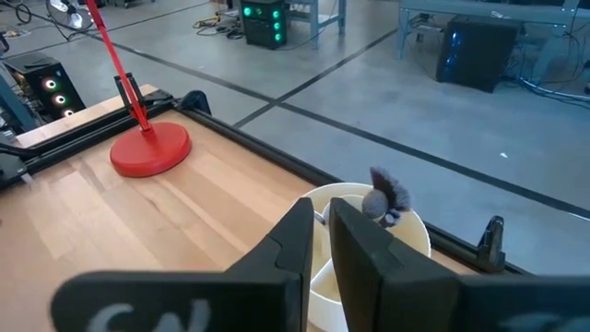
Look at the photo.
For alignment with the brush located at (385, 202), what lateral step should the arm take? (Unit: centimeters)
right by 6.5

Compute the distance along the gripper's forward axis from the finger tips to the brush located at (385, 202). (Unit: centimeters)
12.5

